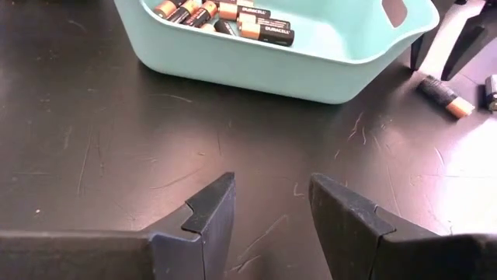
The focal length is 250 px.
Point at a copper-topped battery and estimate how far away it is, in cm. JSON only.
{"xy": [204, 14], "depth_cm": 24.2}
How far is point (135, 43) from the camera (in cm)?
19.3
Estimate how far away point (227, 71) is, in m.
0.197
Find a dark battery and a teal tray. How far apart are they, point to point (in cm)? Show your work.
Dark battery: pixel (180, 14), depth ~ 23.4 cm
Teal tray: pixel (349, 43), depth ~ 25.7 cm
Difference across the image ~ 16.8 cm
Depth difference = 25.7 - 23.4 = 2.3 cm
Distance = sqrt(difference across the image**2 + depth difference**2) = sqrt(16.8**2 + 2.3**2) = 17.0 cm
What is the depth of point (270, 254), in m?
0.150
